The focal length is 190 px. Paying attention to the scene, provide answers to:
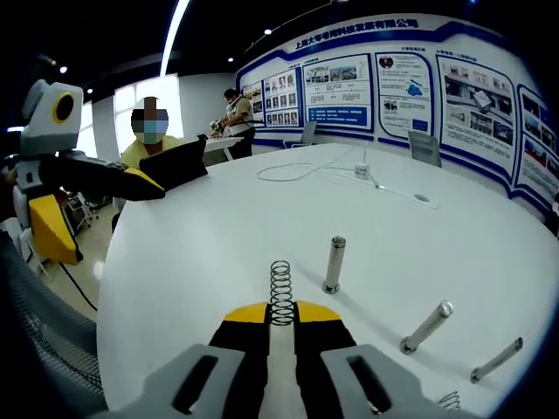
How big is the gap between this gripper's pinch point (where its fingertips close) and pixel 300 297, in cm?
3.9

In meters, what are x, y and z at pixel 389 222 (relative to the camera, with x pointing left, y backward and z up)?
(-0.171, -0.261, -0.010)

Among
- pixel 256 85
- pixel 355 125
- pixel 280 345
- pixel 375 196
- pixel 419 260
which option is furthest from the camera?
pixel 256 85

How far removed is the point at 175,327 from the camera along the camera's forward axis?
0.406ft

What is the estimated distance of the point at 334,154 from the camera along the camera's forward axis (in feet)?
2.434

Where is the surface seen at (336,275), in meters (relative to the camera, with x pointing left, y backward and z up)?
(-0.047, -0.151, -0.052)

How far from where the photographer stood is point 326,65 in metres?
1.884

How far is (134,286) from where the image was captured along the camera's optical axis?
159 mm

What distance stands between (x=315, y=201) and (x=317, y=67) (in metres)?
2.735

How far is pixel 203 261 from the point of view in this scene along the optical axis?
0.207m

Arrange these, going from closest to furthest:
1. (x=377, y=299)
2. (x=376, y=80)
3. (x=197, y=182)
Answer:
(x=377, y=299) → (x=197, y=182) → (x=376, y=80)

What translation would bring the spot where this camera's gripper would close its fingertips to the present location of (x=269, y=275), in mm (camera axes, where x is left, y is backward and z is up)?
(18, -60, -1)

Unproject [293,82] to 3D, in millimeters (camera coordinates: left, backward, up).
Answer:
(-182, -2456, 2210)

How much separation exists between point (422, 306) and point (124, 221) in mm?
550

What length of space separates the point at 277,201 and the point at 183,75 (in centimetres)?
472.3

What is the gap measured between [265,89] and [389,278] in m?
3.895

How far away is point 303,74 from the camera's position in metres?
2.242

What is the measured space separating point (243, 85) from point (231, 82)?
1.591 ft

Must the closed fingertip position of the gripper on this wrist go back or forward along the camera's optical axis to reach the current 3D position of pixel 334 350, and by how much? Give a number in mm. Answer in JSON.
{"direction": "back", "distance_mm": 72}

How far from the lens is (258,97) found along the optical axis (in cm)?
329.8

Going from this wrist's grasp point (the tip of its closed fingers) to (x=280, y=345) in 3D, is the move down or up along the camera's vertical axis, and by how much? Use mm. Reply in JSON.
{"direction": "down", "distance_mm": 38}

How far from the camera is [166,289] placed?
16.3 centimetres

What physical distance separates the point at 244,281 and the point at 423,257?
21.9 centimetres

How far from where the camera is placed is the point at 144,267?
19.1 cm

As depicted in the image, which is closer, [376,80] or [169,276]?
[169,276]

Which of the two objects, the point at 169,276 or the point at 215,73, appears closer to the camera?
the point at 169,276
